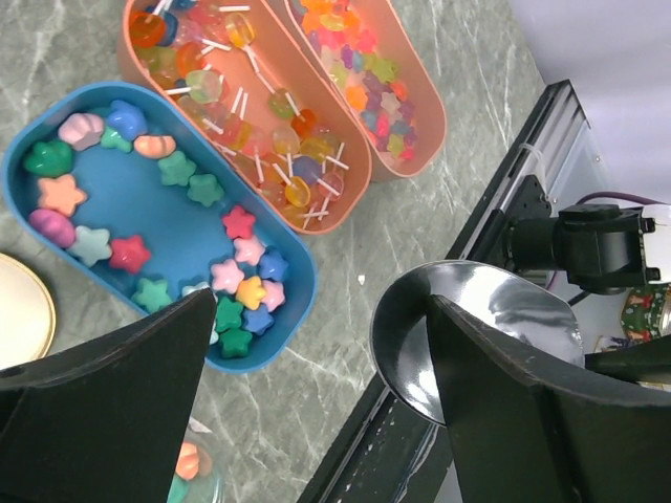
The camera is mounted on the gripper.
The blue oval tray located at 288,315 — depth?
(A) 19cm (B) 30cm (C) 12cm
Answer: (B)
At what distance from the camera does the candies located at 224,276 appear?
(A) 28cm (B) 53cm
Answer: (A)
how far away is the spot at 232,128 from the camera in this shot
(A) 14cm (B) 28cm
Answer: (B)
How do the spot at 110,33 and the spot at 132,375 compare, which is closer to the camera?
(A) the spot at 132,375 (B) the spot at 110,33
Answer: (A)
